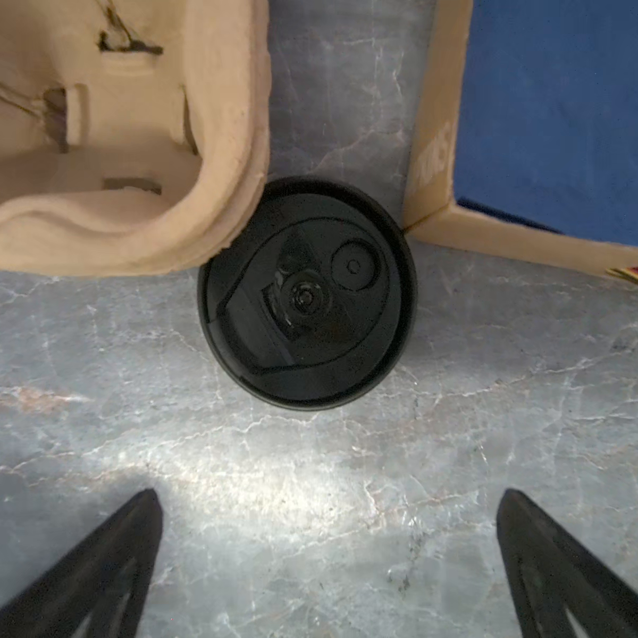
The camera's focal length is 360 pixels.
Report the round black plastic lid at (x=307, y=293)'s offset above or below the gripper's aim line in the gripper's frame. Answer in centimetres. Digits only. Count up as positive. 3.2
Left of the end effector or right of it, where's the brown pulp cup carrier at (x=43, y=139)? left
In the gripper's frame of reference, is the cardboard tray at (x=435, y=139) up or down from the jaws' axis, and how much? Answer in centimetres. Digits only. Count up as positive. 8.1
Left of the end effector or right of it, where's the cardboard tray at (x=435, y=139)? right
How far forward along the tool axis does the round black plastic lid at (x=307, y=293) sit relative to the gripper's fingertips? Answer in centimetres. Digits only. 5.9
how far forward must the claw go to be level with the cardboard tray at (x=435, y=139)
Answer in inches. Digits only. 2.1
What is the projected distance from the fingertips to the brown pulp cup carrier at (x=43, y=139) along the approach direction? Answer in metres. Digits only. 0.073
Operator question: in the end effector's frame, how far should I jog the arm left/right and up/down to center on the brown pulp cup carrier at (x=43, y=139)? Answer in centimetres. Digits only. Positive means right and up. (-9.5, 8.0)
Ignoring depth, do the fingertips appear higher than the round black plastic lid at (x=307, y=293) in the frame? no
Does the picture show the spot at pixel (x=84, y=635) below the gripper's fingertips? yes
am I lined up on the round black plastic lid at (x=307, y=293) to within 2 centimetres no
